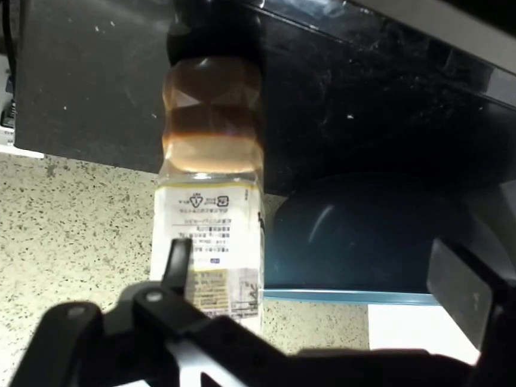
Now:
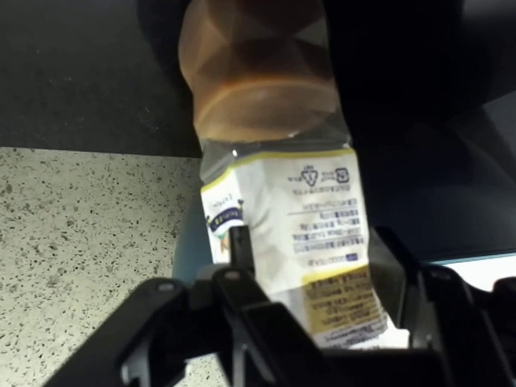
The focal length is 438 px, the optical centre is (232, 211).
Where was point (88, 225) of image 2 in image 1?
hidden
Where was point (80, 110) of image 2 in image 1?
hidden
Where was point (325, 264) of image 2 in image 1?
moved
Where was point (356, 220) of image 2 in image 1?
moved
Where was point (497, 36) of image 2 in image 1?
[497, 145]
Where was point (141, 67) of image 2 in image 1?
hidden
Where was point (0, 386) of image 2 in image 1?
hidden
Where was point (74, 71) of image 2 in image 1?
hidden
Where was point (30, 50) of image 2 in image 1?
hidden
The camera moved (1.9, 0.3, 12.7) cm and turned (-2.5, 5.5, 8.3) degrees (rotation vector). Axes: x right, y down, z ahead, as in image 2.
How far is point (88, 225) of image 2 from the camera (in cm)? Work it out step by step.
Match in image 1: hidden, so can't triangulate
Depth ≈ 42.1 cm
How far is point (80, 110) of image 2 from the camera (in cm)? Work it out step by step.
Match in image 1: hidden, so can't triangulate
Depth ≈ 28.8 cm
